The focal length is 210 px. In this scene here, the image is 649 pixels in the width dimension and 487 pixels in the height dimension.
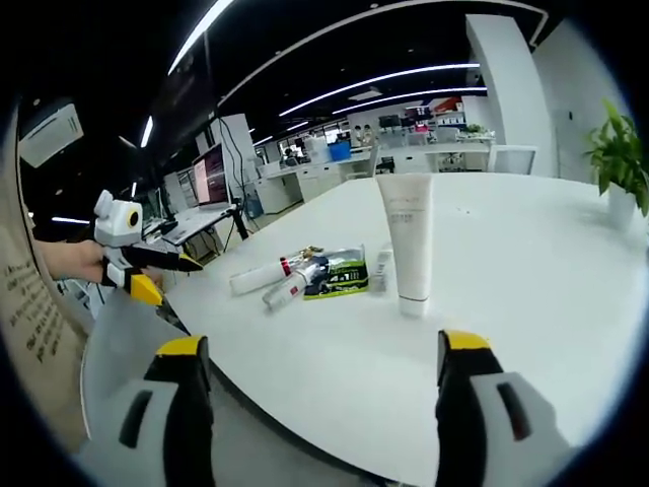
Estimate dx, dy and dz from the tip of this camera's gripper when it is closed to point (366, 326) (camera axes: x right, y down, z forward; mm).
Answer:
(48, 60, 144)

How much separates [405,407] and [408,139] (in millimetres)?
4606

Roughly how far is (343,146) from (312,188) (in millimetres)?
771

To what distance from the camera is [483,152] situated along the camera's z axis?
5.381 feet

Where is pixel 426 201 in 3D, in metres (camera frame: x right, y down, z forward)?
(0.103, -0.041, 0.192)

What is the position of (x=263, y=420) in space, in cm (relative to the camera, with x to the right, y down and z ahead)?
(-6.7, 19.9, 16.8)

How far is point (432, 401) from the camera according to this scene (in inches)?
5.73

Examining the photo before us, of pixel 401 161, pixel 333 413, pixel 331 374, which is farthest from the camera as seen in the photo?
pixel 401 161

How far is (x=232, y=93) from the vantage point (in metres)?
3.08

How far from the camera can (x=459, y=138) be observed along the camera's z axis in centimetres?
350.4

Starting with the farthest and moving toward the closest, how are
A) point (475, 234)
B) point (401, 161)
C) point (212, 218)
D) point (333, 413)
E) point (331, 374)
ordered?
point (401, 161) → point (212, 218) → point (475, 234) → point (331, 374) → point (333, 413)

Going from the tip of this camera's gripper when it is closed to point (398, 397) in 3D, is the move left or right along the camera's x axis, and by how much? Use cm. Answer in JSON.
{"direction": "right", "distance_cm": 6.5}

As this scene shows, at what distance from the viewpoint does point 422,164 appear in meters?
2.07

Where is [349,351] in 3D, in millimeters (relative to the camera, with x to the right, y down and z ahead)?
(33, 137, 240)

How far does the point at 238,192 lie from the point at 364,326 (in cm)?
444.8

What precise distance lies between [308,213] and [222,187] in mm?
349

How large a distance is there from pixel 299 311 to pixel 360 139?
5636 mm

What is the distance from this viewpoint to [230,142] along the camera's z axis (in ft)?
13.04

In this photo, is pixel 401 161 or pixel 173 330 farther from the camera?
pixel 401 161

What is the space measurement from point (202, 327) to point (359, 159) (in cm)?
262.9

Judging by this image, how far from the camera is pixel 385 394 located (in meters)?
0.17

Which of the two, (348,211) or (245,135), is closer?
(348,211)

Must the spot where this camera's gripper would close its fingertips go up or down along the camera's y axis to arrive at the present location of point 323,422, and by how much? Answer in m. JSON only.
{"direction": "down", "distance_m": 0.127}

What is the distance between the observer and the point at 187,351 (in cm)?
7.6

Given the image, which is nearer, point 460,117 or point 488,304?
point 488,304

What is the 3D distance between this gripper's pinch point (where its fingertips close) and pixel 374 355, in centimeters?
13.5

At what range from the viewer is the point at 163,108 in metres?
0.59
